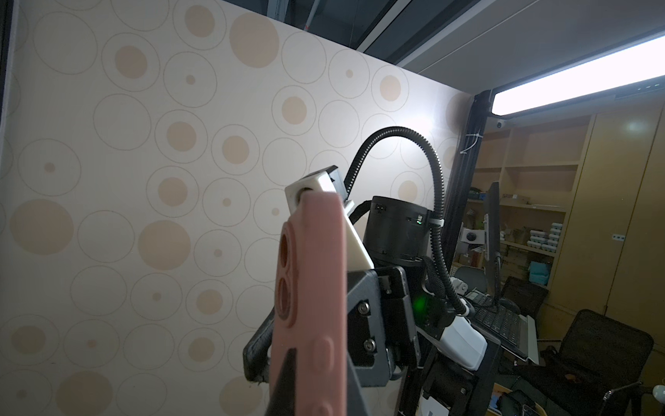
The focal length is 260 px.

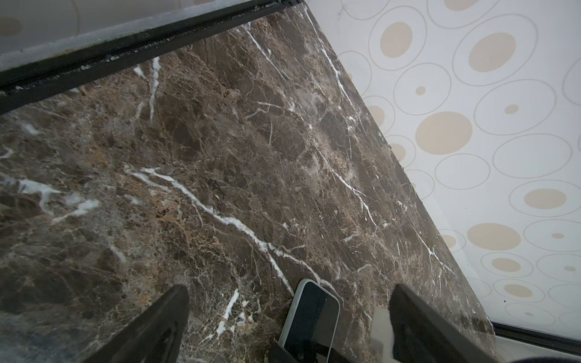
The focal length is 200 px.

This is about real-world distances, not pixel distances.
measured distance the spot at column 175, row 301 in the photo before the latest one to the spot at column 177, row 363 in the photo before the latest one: 6 in.
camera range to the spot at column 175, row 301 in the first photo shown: 22 in.
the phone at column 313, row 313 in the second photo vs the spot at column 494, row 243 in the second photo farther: The spot at column 494, row 243 in the second photo.
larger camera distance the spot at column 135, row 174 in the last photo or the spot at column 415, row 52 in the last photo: The spot at column 415, row 52 in the last photo.
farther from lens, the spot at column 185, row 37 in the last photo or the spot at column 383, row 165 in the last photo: The spot at column 383, row 165 in the last photo.
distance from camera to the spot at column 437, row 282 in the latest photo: 20 in.
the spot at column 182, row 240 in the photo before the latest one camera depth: 22 in.
